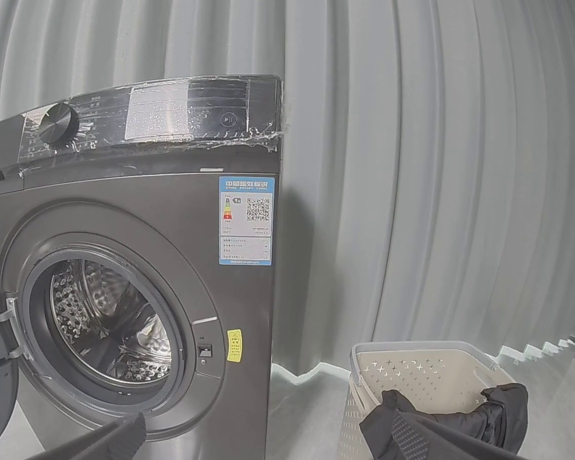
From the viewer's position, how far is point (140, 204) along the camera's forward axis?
31.3 centimetres

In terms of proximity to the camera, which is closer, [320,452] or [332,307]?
[320,452]

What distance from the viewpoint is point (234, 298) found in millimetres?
342

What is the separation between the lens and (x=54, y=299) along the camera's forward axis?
395mm

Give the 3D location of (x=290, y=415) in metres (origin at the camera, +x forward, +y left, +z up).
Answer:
(0.749, -0.022, -0.616)

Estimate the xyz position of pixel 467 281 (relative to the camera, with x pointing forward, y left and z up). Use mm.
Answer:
(1045, -808, -194)

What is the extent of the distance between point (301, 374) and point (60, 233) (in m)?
0.956

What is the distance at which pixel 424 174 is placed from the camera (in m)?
0.919

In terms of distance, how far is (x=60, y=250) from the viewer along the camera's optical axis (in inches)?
12.40

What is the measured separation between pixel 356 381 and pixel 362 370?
144 millimetres

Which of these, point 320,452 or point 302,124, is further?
point 302,124

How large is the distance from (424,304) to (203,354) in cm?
99.6

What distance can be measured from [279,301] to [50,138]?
2.790 ft

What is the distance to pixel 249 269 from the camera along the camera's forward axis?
1.109 ft

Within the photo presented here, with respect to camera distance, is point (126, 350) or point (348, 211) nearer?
point (126, 350)

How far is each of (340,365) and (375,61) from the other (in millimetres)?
1175

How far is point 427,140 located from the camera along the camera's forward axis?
35.59 inches

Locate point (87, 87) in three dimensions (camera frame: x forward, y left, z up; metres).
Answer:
(0.733, 0.664, 0.530)

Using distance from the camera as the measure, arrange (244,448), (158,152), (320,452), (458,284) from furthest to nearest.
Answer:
(458,284) → (320,452) → (244,448) → (158,152)

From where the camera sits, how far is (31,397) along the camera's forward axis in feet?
1.093

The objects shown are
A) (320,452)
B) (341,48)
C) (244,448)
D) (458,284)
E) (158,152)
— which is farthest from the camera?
(458,284)

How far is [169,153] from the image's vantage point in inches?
12.06

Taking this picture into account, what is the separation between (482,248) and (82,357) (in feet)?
4.712
